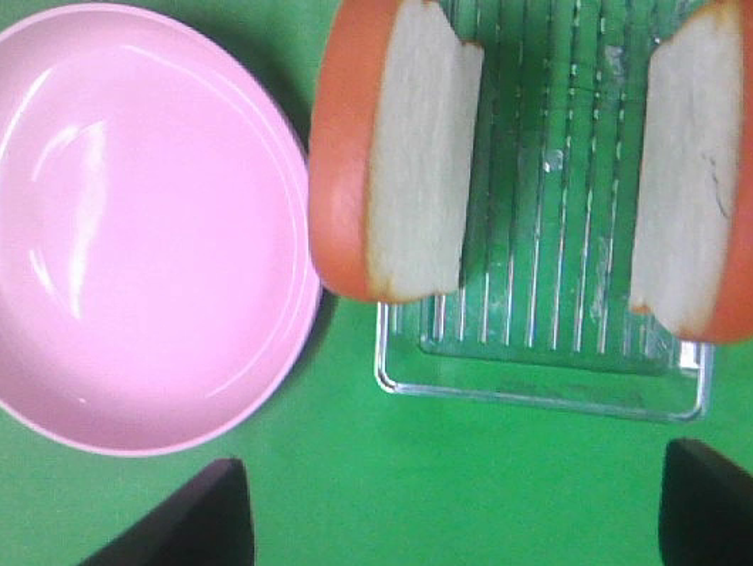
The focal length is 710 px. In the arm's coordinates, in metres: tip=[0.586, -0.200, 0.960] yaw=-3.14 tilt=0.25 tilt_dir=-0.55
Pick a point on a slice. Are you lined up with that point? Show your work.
Slice: at (397, 88)
Spot straight below the gripper: (533, 277)
Gap right in the picture ≈ -0.037 m
Gap up in the picture ≈ 0.074 m
Picture right, in the arm's axes = (cos(yaw), sin(yaw)) = (cos(-3.14), sin(-3.14)) = (-1.000, -0.002)
Picture up, in the arm's axes = (-sin(yaw), cos(yaw)) = (0.002, -1.000)
Move = gap right × picture right + gap up × picture up = -0.037 × (-1.000, -0.002) + 0.074 × (0.002, -1.000) = (0.037, -0.074) m
Goal = tip + move = (0.586, -0.200) + (0.037, -0.074) = (0.623, -0.274) m
Length of the move = √(0.037² + (-0.074)²) = 0.083 m
Lined up (within 0.02 m)? 0.083 ≥ 0.02, so no
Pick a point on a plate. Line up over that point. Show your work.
Plate: at (154, 285)
Spot straight below the gripper: (533, 277)
Gap right in the picture ≈ -0.192 m
Gap up in the picture ≈ -0.014 m
Picture right, in the arm's axes = (cos(yaw), sin(yaw)) = (cos(-3.14), sin(-3.14)) = (-1.000, -0.002)
Picture up, in the arm's axes = (-sin(yaw), cos(yaw)) = (0.002, -1.000)
Move = gap right × picture right + gap up × picture up = -0.192 × (-1.000, -0.002) + (-0.014) × (0.002, -1.000) = (0.192, 0.014) m
Goal = tip + move = (0.586, -0.200) + (0.192, 0.014) = (0.778, -0.186) m
Length of the move = √(0.192² + 0.014²) = 0.193 m
Lined up before moving (within 0.02 m)? 0.193 ≥ 0.02, so no
